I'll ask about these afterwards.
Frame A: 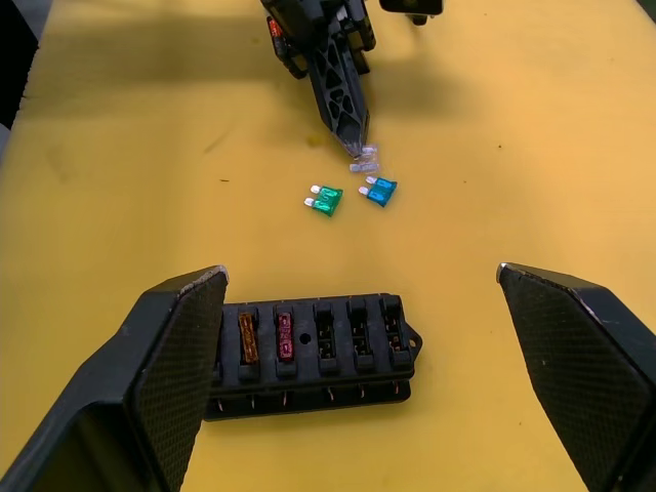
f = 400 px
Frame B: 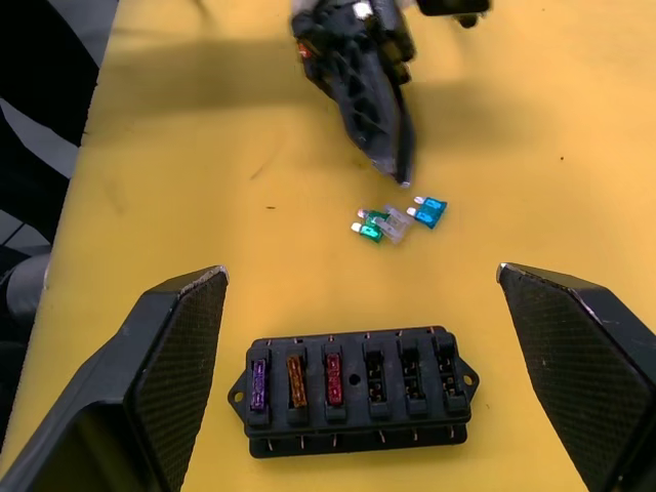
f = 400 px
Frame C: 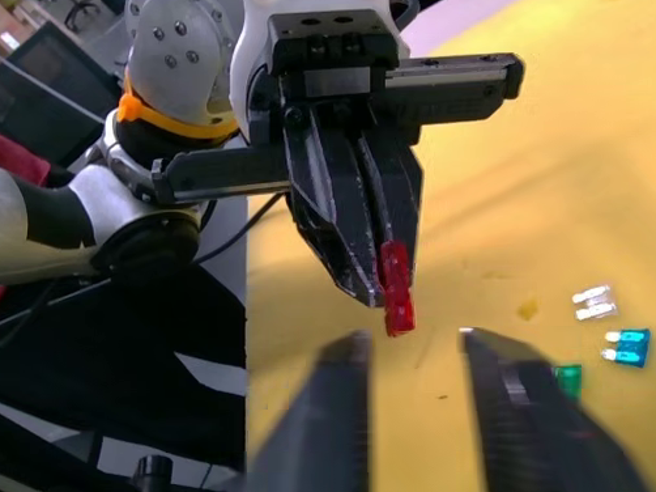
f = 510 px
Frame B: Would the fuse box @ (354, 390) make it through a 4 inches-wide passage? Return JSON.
{"estimate": true}
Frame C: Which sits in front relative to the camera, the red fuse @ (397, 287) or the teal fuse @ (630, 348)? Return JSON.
{"estimate": "red fuse"}
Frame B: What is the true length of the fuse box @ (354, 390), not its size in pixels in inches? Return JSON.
{"estimate_in": 4.4}
